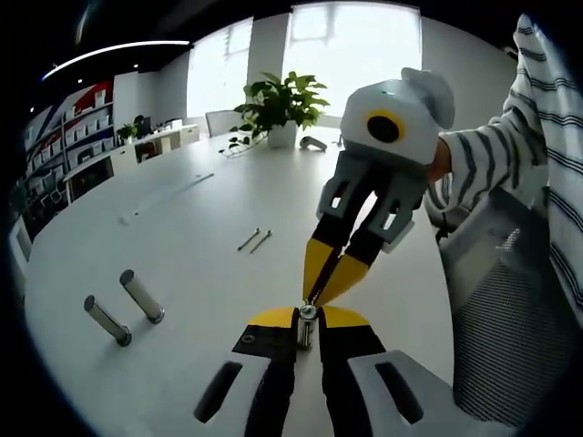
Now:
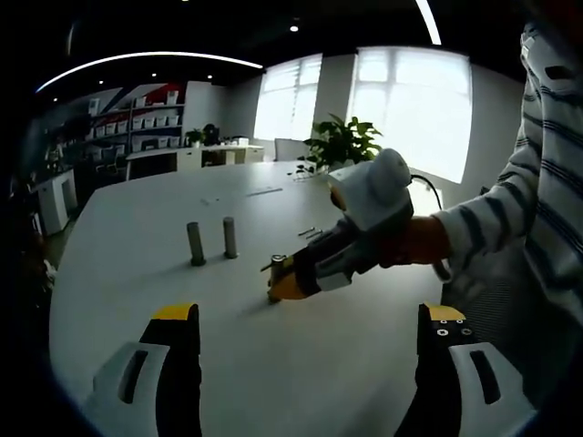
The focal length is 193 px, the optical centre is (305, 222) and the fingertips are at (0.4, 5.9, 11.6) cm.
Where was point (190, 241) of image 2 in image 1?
[97, 320]
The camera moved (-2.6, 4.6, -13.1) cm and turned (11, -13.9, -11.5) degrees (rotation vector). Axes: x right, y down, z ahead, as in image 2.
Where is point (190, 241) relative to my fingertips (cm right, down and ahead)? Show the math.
Same point in image 1: (97, 320)
Lens distortion: too large to triangulate
Depth by eye ≈ 24.2 cm
Right of the camera ≈ -16.6 cm
Down from the camera ≈ 2.8 cm
From the fingertips = (right, down, depth) - fingertips = (-16.6, 2.8, 24.2) - (0.4, 5.9, 11.6) = (-17.0, -3.1, 12.6) cm
Between the fingers? no
